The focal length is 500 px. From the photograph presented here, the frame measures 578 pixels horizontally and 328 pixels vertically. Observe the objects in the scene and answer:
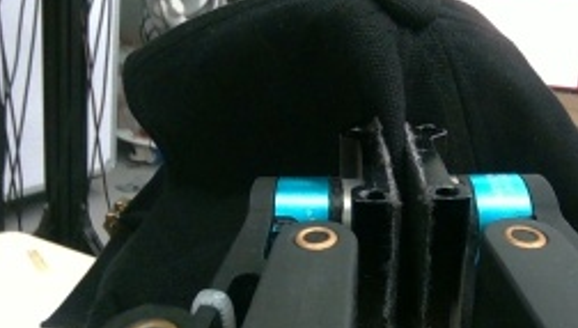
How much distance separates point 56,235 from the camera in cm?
149.5

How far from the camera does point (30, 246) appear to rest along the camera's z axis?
2.251 ft

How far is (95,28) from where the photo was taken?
2.122 m

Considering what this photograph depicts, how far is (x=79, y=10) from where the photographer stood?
130.7 centimetres

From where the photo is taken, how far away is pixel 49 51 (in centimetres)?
133.6

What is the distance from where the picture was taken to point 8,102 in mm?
1197

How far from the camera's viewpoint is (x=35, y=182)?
2.087 metres

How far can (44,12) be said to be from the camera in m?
1.298

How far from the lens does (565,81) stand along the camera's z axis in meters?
1.543

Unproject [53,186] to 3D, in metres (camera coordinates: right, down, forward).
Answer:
(-0.649, 0.062, 1.458)
